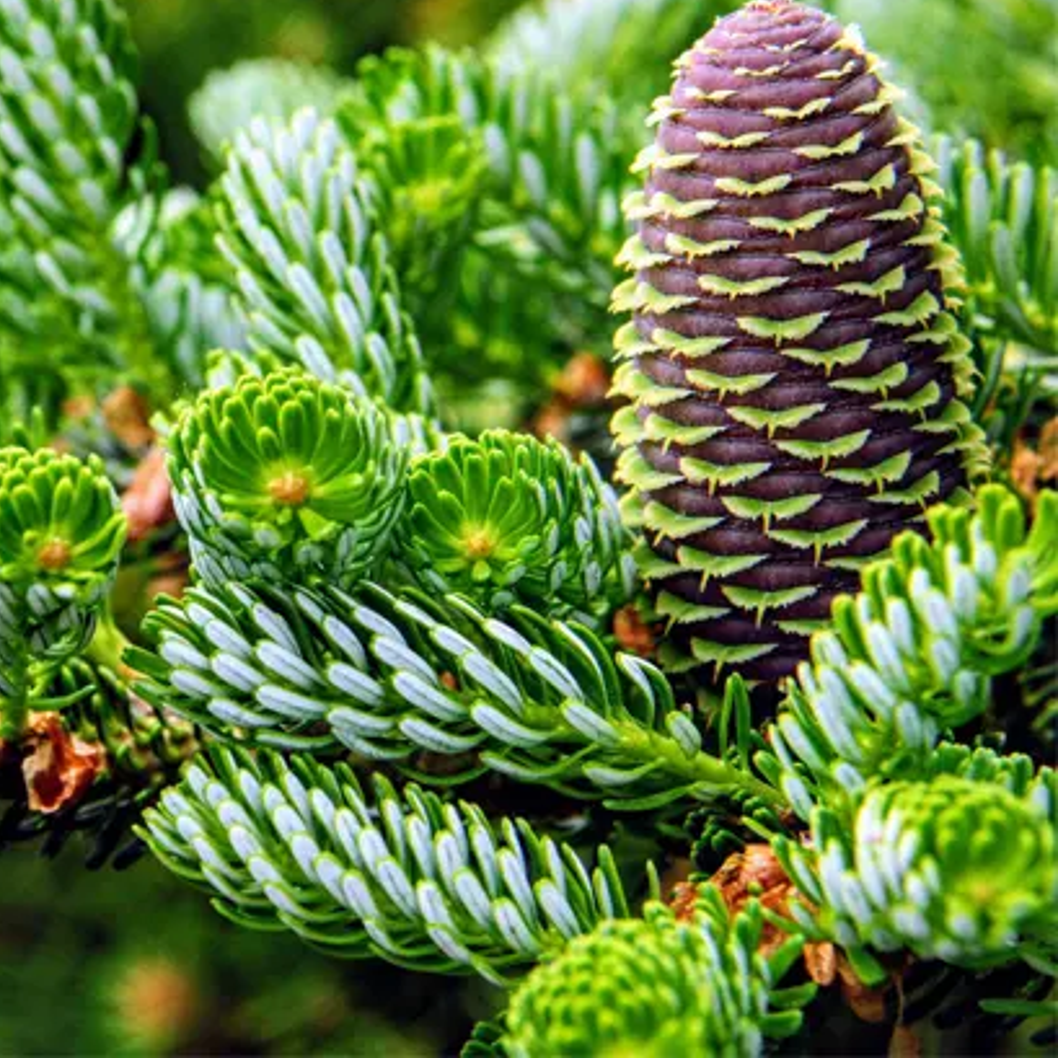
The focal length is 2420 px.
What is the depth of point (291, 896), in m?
0.214
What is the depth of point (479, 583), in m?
0.220
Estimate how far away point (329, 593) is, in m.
0.220
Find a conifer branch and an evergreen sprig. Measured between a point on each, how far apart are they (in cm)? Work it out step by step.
Conifer branch: at (376, 867), depth ≈ 21.2 cm
Evergreen sprig: at (435, 689), depth ≈ 21.7 cm
Difference in the image plane ≈ 1.6 cm
Depth difference = 21.7 − 21.2 = 0.5 cm
Total distance = √(difference in the image plane² + depth difference²) = √(1.6² + 0.5²) = 1.7 cm
